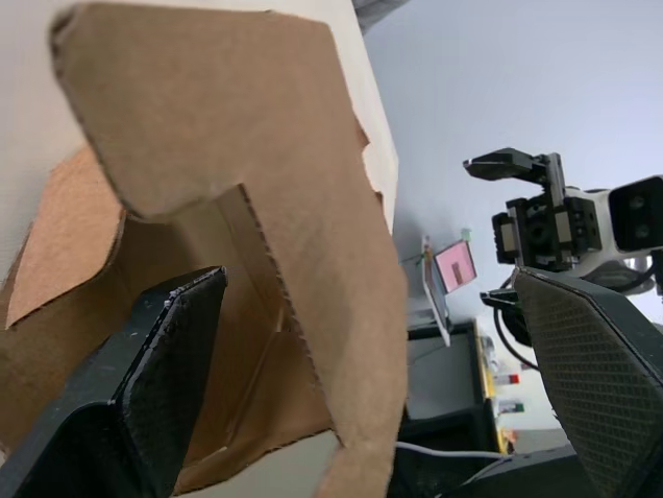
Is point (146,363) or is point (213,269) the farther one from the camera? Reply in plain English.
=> Point (213,269) is the more distant one.
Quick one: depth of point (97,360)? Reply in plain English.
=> Roughly 6.1 cm.
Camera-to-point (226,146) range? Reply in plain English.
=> It's about 7.1 cm away.
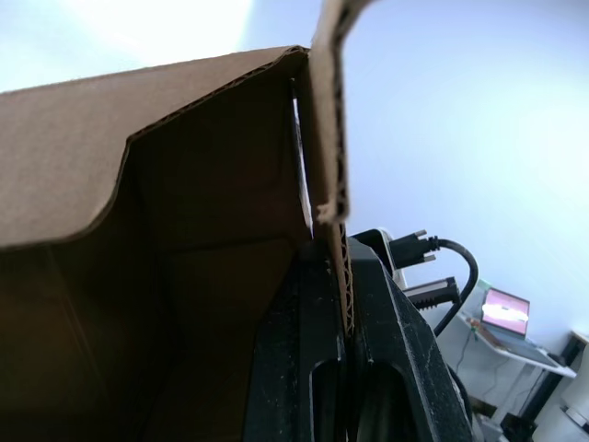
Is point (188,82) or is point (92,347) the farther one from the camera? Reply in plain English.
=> Point (92,347) is the more distant one.
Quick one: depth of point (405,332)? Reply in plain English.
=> Roughly 6.4 cm.
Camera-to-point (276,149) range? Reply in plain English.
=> It's about 11.6 cm away.
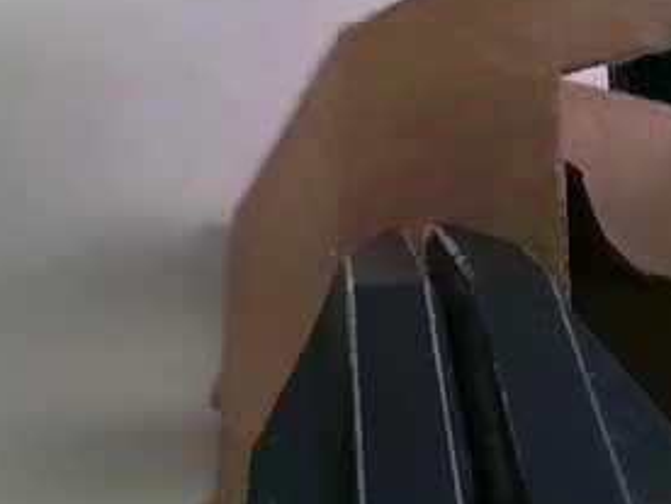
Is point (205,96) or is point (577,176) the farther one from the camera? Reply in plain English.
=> Point (205,96) is the more distant one.
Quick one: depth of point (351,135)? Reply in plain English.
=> Roughly 11.8 cm.
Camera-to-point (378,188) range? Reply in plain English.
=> It's about 11.4 cm away.
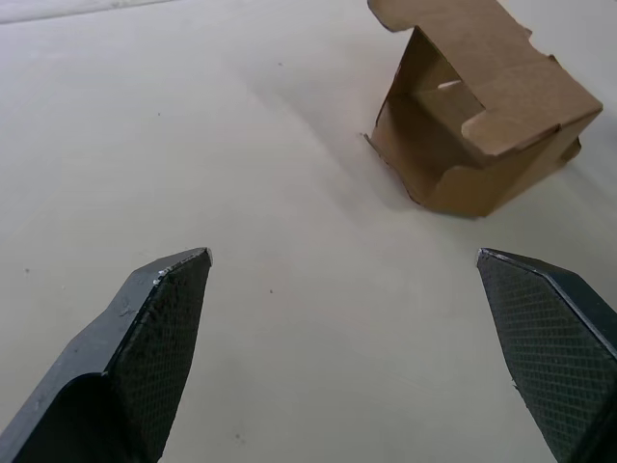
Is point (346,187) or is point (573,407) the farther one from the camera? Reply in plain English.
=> Point (346,187) is the more distant one.
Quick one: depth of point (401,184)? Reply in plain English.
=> Roughly 21.0 cm.
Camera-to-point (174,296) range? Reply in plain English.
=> It's about 7.5 cm away.
